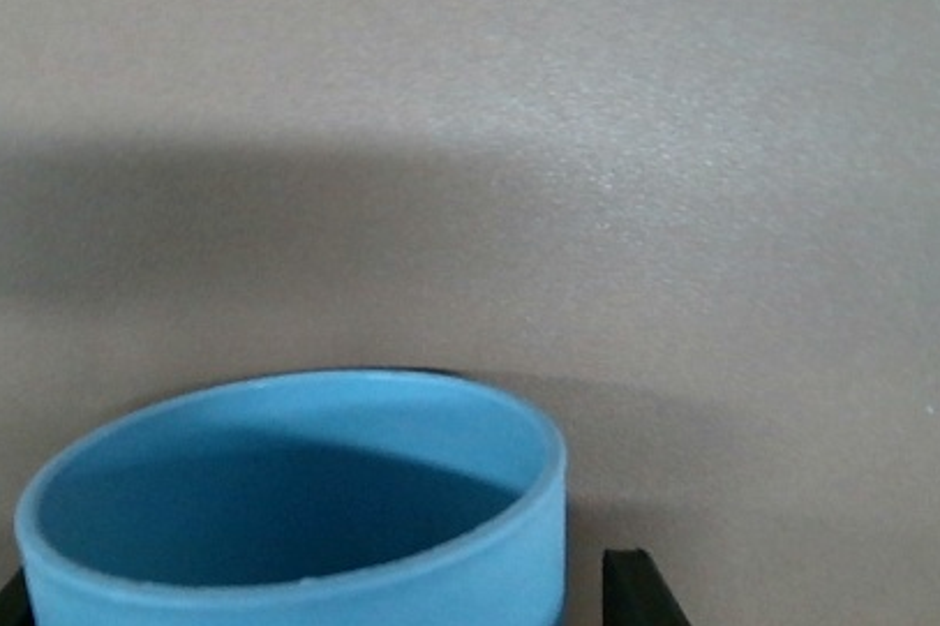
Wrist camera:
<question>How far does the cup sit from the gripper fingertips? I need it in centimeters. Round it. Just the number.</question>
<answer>6</answer>
